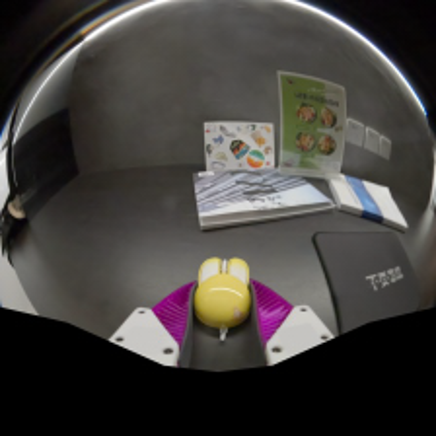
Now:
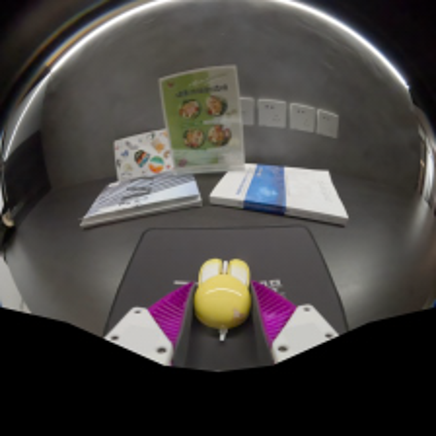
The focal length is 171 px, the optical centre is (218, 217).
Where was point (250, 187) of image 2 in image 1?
[358, 198]
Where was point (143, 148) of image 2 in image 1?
[241, 138]
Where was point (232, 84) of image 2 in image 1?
[342, 103]
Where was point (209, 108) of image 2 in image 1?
[323, 117]
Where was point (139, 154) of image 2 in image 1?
[236, 144]
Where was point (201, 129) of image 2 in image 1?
[313, 135]
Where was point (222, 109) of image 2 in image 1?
[333, 123]
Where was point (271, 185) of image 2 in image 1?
[367, 198]
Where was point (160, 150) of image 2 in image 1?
[261, 145]
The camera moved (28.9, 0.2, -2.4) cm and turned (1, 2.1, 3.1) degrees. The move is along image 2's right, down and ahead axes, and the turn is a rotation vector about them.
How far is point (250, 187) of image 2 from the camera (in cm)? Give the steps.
Same point in image 1: (358, 198)
Lens distortion: too large to triangulate
Estimated depth ~ 37.6 cm
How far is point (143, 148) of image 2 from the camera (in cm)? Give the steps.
Same point in image 1: (241, 138)
Lens distortion: too large to triangulate
Estimated depth ~ 49.3 cm
